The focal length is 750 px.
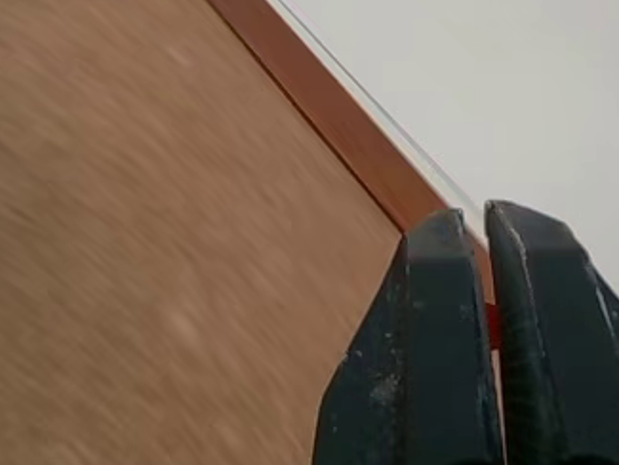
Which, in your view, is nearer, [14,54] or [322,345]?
[322,345]

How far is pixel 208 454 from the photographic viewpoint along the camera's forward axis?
15.5cm

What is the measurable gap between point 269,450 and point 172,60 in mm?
117

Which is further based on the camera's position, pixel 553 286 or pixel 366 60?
pixel 366 60

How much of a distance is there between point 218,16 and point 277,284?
10.1cm

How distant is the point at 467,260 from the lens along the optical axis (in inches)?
3.12

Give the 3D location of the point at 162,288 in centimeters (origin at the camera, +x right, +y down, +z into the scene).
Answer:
(-3.2, 1.2, 17.4)

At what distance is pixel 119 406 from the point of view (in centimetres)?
15.6

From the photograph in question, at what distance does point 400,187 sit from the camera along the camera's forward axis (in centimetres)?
21.2

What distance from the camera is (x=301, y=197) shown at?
20.2 cm

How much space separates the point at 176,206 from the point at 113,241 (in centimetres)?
1.8

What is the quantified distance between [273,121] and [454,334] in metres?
0.155

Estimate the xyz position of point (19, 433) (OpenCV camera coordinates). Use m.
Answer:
(-0.052, 0.036, 0.148)

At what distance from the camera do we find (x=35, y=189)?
180 millimetres

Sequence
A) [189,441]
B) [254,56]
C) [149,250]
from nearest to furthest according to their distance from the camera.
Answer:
[189,441], [149,250], [254,56]

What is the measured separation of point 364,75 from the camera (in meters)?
0.256

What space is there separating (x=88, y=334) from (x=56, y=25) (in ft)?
0.320

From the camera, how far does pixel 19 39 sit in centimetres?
20.7

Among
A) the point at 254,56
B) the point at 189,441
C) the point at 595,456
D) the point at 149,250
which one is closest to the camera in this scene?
the point at 595,456

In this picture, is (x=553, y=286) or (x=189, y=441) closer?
(x=553, y=286)

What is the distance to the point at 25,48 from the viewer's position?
0.206m

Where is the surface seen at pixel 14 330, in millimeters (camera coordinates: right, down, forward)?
(-58, 19, 159)

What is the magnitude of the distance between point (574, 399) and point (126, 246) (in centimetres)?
13.2
